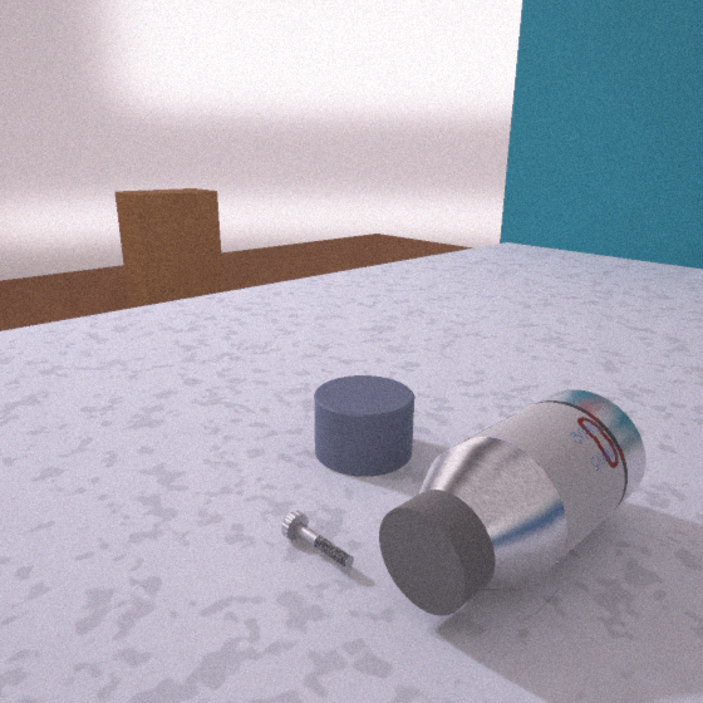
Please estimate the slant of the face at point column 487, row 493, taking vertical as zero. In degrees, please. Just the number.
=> 55
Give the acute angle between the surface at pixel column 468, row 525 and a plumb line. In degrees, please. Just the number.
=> 54
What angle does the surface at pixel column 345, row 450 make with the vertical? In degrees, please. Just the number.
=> 0
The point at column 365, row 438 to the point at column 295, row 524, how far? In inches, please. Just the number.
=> 1.9
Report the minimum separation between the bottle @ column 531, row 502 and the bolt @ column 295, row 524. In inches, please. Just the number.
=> 0.6
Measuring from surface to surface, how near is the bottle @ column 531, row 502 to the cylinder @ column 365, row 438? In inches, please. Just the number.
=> 1.5
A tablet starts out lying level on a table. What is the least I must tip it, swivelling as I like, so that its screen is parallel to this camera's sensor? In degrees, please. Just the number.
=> 71
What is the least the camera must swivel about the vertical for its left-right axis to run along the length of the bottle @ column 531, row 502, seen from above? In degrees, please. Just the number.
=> 43
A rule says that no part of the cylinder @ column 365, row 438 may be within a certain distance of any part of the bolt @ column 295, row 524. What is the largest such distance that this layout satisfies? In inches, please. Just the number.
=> 1.5
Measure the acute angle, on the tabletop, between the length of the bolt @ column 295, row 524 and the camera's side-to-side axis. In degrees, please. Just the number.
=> 45
